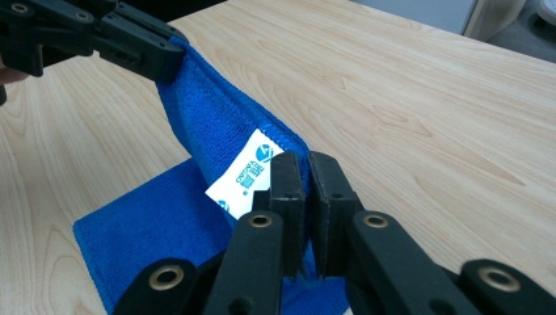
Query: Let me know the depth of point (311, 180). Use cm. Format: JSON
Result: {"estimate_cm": 9.0}
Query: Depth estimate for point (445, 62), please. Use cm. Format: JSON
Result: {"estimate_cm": 32.0}
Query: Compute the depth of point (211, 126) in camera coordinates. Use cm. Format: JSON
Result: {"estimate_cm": 12.7}
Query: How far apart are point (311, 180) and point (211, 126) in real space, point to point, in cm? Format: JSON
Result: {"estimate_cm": 5.8}
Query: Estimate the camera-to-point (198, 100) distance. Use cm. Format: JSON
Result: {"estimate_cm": 14.6}
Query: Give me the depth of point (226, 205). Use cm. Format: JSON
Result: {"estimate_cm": 9.8}
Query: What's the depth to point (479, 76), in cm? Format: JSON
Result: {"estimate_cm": 29.8}
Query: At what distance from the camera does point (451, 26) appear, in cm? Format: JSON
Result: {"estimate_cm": 127.0}
